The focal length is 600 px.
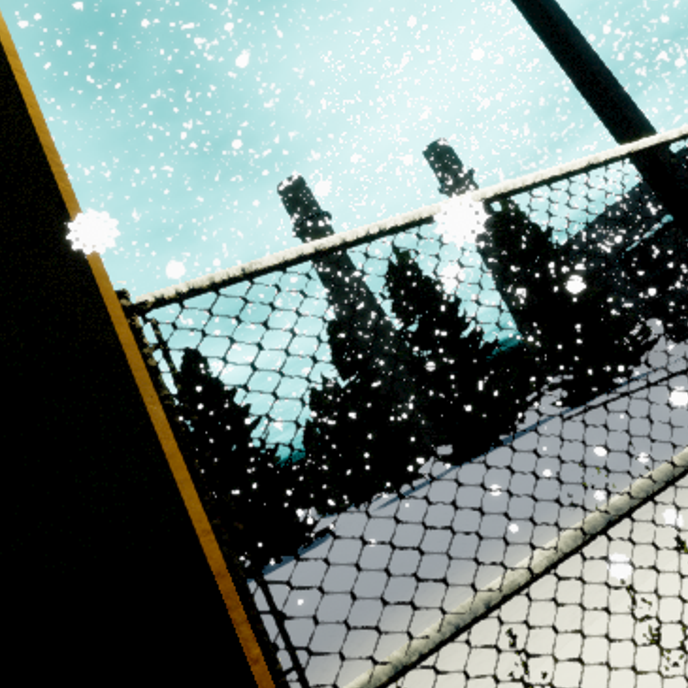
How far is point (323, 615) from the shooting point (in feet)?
42.9

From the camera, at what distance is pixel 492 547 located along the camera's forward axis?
11234mm

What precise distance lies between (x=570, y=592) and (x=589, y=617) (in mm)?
915

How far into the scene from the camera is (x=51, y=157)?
2184 mm

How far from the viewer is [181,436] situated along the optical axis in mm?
2217

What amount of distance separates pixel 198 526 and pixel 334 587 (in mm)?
15143

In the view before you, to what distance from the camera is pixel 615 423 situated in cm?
1971

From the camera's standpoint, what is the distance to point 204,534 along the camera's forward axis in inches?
75.2

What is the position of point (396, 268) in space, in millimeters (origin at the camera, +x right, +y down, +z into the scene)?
(3336, -5141, 39876)

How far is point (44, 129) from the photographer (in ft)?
7.32

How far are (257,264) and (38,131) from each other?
99 centimetres

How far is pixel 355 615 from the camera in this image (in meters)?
11.5

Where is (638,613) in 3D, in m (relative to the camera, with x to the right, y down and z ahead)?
(2.40, 2.19, 5.30)

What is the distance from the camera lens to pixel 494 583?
245 cm

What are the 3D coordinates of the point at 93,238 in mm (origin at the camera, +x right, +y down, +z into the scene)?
(-858, -364, 1988)
